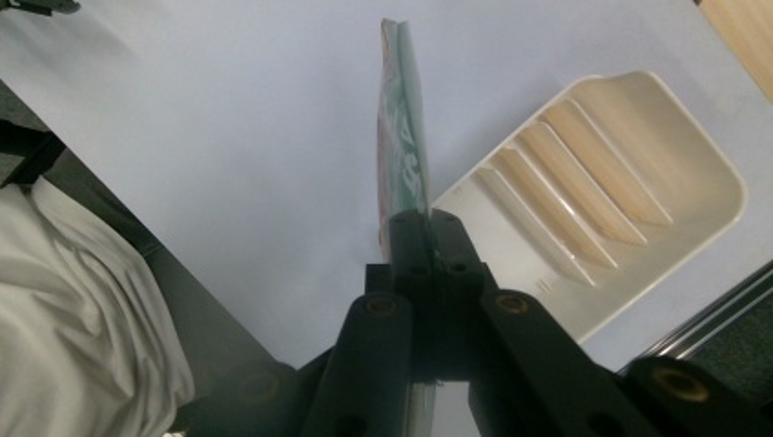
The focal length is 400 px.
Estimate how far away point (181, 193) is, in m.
0.380
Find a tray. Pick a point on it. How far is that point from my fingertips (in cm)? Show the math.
Where the fingertips would meet: at (417, 241), depth ≈ 11.2 cm
Tray: at (693, 173), depth ≈ 29.4 cm
Ahead = object depth - fingertip depth = 29.4 - 11.2 = 18.2 cm
Right of the fingertips ≈ 22.1 cm
Down from the fingertips ≈ -4.0 cm
Straight-line distance = √(ahead² + right² + down²) = √(18.2² + 22.1² + (-4.0)²) = 28.9 cm
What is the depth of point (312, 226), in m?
0.378
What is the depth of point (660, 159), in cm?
31.3
